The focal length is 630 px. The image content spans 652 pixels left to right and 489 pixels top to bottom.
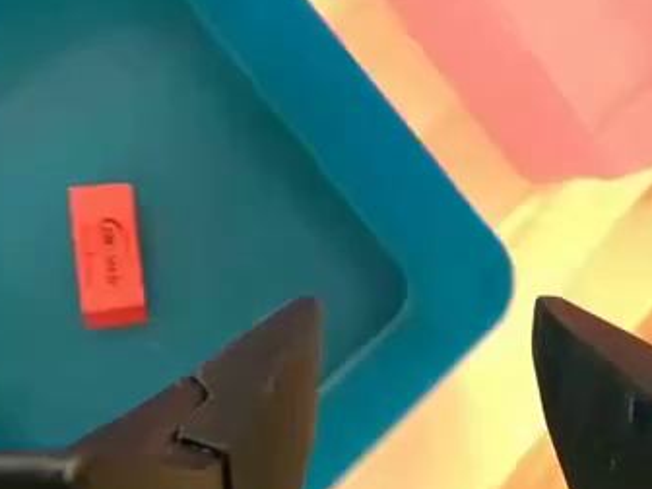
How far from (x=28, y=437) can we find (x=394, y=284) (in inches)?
5.66

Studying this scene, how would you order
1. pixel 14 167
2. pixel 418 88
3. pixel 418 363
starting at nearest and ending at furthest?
pixel 418 363 < pixel 14 167 < pixel 418 88

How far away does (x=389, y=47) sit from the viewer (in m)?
0.28

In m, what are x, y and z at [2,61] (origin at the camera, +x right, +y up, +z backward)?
(-0.119, 0.068, -0.240)

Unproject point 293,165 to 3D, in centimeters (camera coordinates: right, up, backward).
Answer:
(-1.2, 3.2, -25.8)

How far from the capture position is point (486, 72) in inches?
9.86

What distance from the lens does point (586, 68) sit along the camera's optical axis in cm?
29.6

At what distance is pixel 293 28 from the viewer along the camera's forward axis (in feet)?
0.70

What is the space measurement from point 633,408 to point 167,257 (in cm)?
19.7

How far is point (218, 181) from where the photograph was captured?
0.824 feet

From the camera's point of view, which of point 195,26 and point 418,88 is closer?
point 195,26

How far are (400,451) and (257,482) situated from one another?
19.8 centimetres

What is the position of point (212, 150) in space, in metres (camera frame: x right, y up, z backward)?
(-0.044, 0.037, -0.252)

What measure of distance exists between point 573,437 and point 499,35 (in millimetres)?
177

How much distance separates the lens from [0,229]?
0.23 meters

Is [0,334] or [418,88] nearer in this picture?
[0,334]

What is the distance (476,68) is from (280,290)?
121mm

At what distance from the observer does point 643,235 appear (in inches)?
11.48

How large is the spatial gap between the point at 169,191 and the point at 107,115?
0.121ft

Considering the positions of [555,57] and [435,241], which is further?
[555,57]

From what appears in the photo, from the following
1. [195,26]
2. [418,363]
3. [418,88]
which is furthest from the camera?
[418,88]

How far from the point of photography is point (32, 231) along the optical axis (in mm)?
235

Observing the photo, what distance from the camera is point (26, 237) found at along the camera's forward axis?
9.22 inches
